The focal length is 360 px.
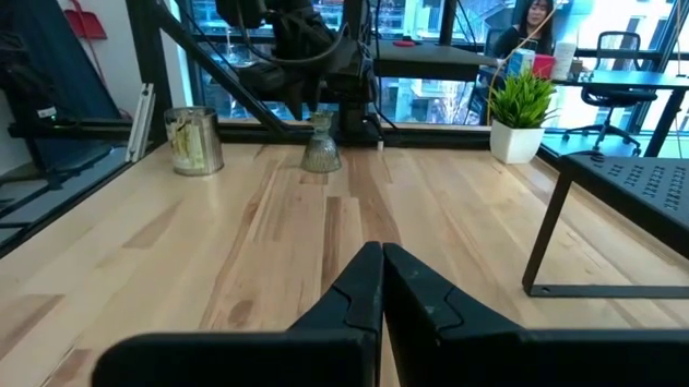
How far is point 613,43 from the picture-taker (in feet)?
10.423

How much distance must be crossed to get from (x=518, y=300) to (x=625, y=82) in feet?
8.943

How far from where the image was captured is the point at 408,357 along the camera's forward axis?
0.244ft

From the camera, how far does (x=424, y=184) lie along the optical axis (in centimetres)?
54.0

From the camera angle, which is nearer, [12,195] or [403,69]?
[403,69]

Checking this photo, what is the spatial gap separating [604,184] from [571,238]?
8.48 inches

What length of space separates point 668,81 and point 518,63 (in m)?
1.091

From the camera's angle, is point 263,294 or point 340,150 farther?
point 340,150

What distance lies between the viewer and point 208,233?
402 mm

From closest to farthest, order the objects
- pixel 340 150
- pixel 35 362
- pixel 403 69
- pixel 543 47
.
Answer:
pixel 35 362, pixel 340 150, pixel 403 69, pixel 543 47

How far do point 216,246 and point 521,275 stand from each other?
31.6cm

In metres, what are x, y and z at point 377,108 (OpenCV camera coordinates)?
(0.065, -0.167, 0.695)

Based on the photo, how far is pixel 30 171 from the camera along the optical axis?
2.511 metres

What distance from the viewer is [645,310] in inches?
12.08

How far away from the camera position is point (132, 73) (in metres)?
3.011

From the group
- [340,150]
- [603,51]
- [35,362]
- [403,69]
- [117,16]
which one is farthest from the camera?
[603,51]

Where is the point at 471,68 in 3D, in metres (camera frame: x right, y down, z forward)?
(0.353, -0.349, 0.975)

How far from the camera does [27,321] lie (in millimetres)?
282

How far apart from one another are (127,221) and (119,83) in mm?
3257

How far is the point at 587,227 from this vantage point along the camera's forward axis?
17.26 inches

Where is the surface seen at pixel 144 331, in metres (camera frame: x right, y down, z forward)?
(-0.155, 0.108, 0.275)

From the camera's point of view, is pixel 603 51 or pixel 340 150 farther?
pixel 603 51

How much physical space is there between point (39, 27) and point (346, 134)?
2.811m
